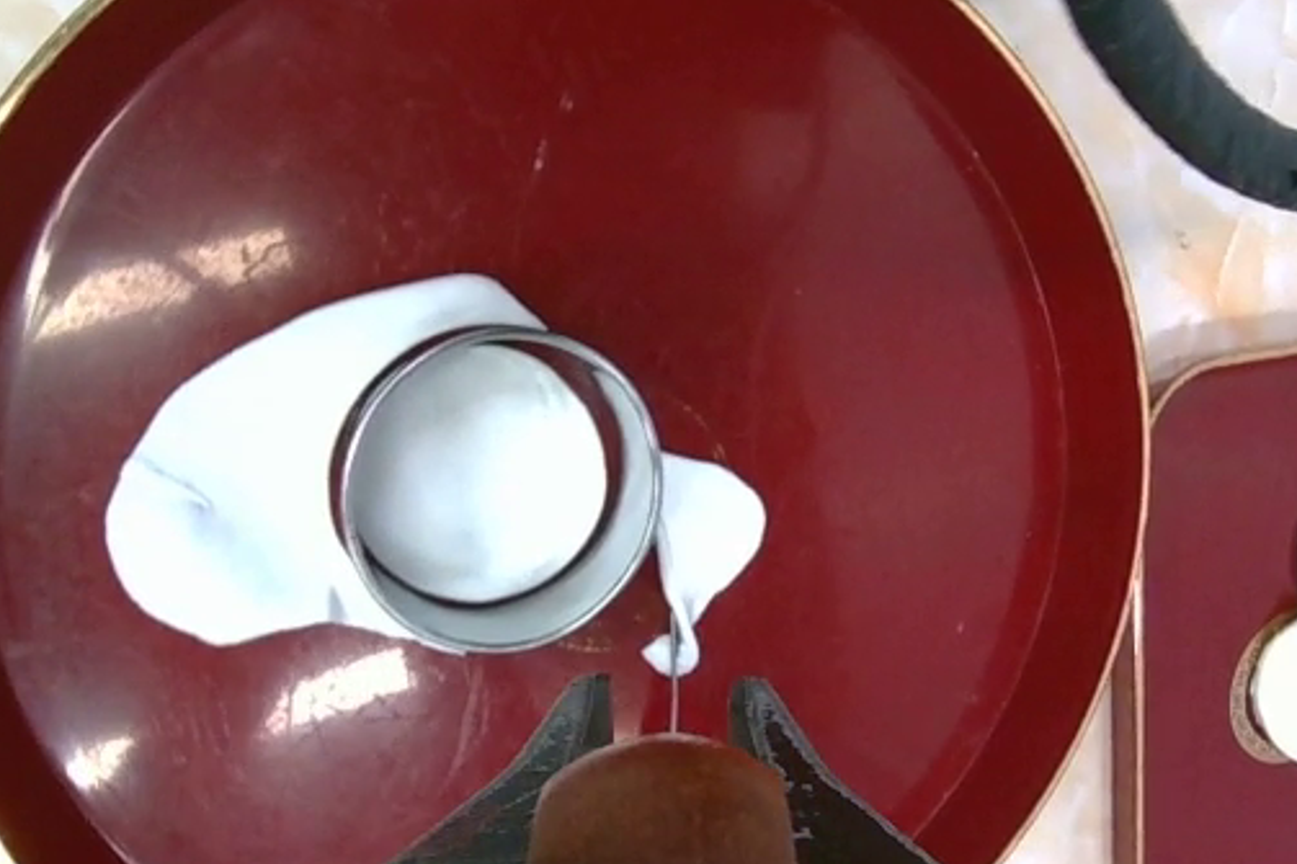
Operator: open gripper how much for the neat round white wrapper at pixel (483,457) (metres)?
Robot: 0.061 m
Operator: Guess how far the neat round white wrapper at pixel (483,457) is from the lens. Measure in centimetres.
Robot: 26.6 cm
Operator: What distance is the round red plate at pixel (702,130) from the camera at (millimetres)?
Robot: 274 mm
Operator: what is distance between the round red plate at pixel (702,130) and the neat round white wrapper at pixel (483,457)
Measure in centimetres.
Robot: 9.7 cm
